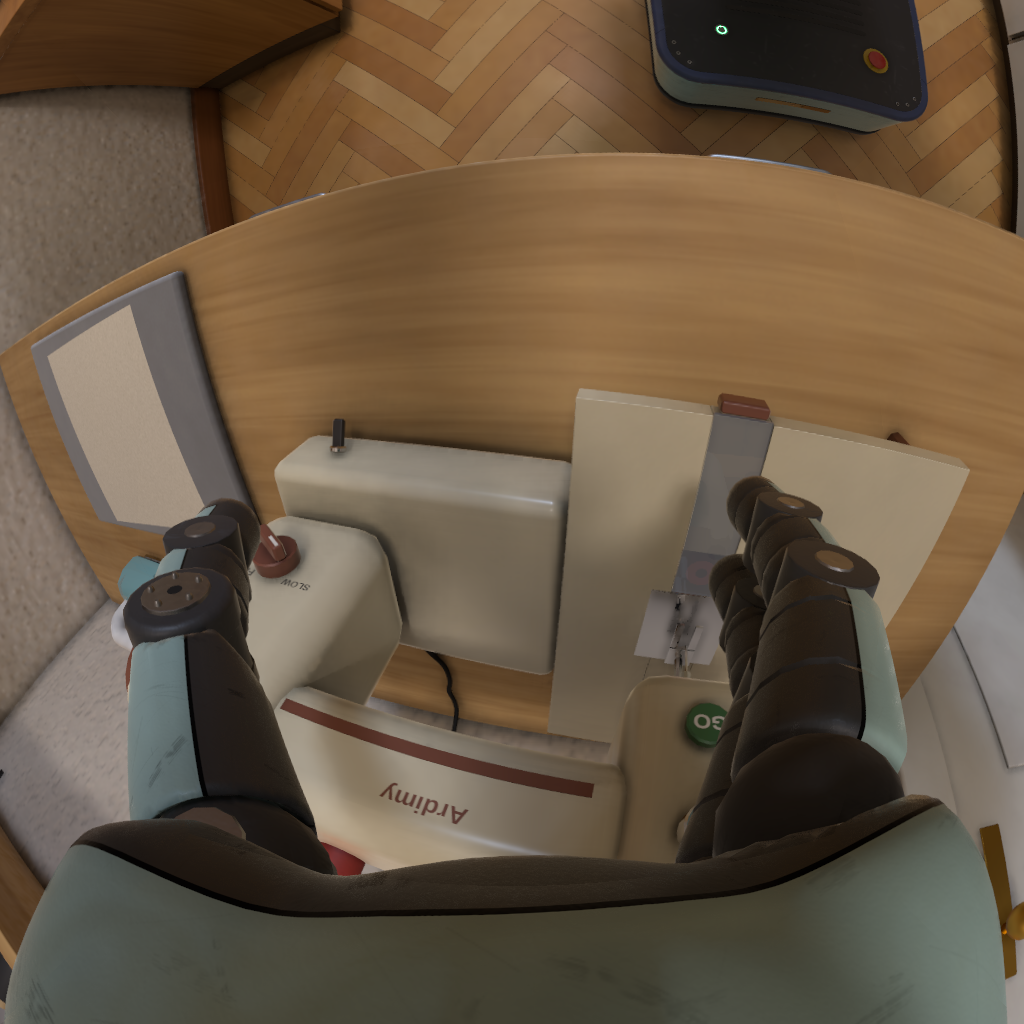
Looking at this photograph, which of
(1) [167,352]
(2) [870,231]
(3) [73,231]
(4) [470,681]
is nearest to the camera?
(2) [870,231]

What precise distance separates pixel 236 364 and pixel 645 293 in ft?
1.141

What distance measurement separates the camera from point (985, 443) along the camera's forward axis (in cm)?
23.3

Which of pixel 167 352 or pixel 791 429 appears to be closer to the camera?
pixel 791 429

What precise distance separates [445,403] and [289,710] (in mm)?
233

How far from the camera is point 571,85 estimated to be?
0.705 metres

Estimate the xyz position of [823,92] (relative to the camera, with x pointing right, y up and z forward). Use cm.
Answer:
(49.1, 66.1, 42.2)

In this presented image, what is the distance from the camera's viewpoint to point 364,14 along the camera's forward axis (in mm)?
646

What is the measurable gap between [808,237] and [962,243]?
0.120 metres

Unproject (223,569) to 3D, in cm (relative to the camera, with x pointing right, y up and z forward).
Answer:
(-7.2, -1.4, 10.3)

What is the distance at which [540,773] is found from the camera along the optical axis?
0.191 meters

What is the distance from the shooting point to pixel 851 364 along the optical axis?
0.807 feet

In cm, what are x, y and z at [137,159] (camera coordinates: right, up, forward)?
(-91.0, 85.7, 66.8)

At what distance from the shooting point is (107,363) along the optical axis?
38.9 cm

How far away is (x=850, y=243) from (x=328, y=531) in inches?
15.40

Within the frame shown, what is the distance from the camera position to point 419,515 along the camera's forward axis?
0.316 m

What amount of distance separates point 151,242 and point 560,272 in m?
1.184

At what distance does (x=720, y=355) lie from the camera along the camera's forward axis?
27.2 centimetres

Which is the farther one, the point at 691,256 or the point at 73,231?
the point at 73,231

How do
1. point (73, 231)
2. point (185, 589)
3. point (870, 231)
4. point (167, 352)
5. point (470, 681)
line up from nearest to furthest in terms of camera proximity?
point (185, 589) < point (870, 231) < point (167, 352) < point (470, 681) < point (73, 231)

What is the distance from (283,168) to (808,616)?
4.642 ft

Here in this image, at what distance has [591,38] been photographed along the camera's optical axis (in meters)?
0.627

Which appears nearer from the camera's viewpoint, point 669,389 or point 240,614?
point 240,614
